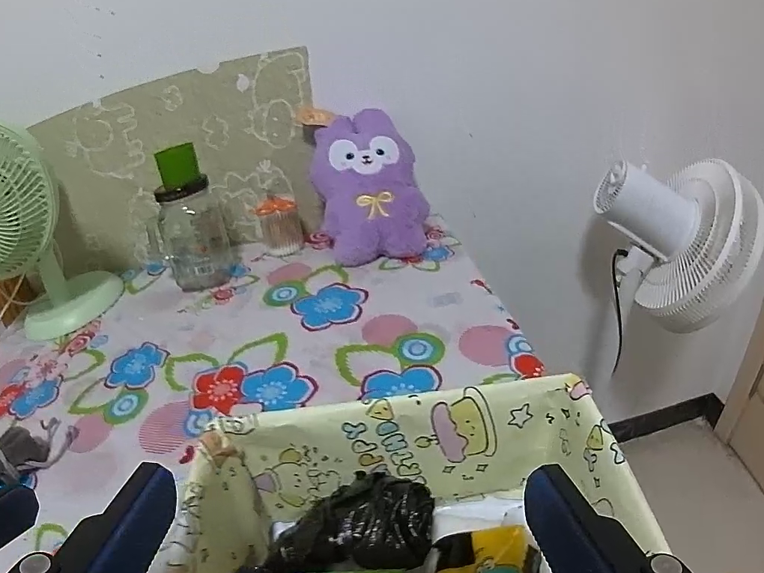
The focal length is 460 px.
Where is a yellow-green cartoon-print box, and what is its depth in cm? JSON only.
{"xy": [259, 469], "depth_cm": 23.9}
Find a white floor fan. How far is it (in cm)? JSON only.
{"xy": [696, 228], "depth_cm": 51.4}
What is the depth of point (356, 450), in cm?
23.1
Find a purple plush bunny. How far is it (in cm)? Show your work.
Location: (362, 168)
Opposite edges: (325, 200), (414, 176)
Size in pixels = sqrt((414 - 325)^2 + (200 - 176)^2) = 92 px
True size ≈ 11.9 cm
Distance = focal length * true size / size in pixels = 460 * 11.9 / 92 = 59.5 cm
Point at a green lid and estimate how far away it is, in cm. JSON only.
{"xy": [175, 165], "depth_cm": 49.9}
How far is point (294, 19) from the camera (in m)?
0.518
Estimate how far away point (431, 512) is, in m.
0.208
